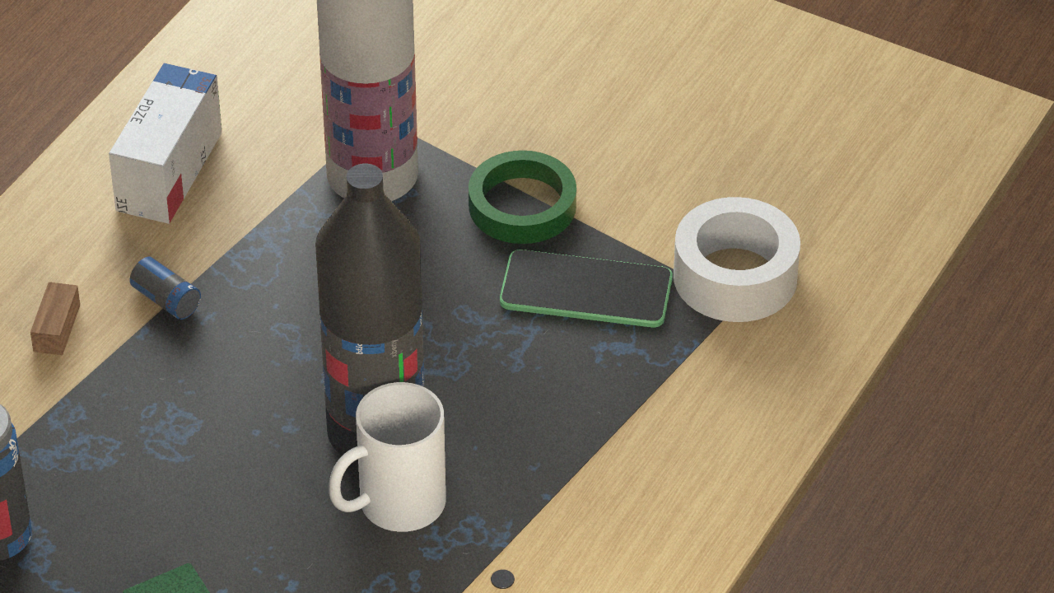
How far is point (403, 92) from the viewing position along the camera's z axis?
10.049 ft

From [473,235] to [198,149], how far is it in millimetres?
280

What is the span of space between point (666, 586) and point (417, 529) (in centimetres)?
22.3

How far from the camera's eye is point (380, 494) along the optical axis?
2.836m

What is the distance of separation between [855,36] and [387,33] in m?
0.556

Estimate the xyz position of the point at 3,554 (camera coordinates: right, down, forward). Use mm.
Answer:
(-447, 221, 2829)

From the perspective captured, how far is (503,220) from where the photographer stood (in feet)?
10.160

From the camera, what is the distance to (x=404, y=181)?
123.77 inches

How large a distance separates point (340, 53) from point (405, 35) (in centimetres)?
6.2

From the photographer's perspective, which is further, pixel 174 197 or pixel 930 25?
pixel 930 25

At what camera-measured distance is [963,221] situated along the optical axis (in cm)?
313.3

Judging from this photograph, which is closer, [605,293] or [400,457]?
[400,457]

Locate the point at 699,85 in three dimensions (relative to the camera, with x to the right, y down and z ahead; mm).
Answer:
(170, -208, 3265)

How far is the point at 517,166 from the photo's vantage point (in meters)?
3.160

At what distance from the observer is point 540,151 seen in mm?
3199

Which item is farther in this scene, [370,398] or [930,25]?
[930,25]

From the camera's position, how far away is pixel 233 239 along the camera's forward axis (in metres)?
3.115
